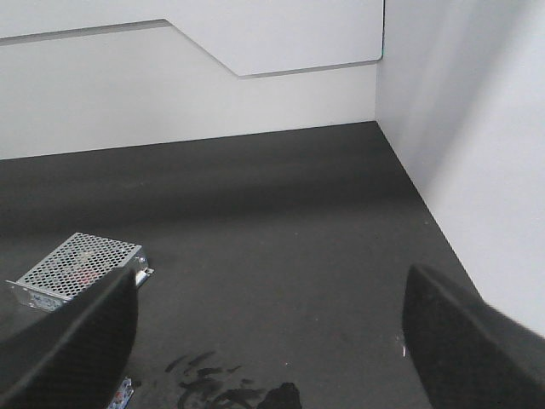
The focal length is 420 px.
**Compare the depth of the surface at (x=22, y=394) and the surface at (x=473, y=221); which is closer to the camera?
[A] the surface at (x=22, y=394) [B] the surface at (x=473, y=221)**
A

**Do you think the surface at (x=157, y=325) or the surface at (x=430, y=75) is closer to the camera?
[A] the surface at (x=157, y=325) [B] the surface at (x=430, y=75)**
A

**How far back from the lens is the surface at (x=188, y=74)?
[A] 170.2 centimetres [B] 79.2 centimetres [C] 116.1 centimetres**
B

**Not the pixel distance, the real one: how far is the surface at (x=108, y=160) from the surface at (x=22, y=394)?
[A] 38.0 centimetres [B] 82.3 centimetres [C] 55.9 centimetres [D] 25.8 centimetres**
B

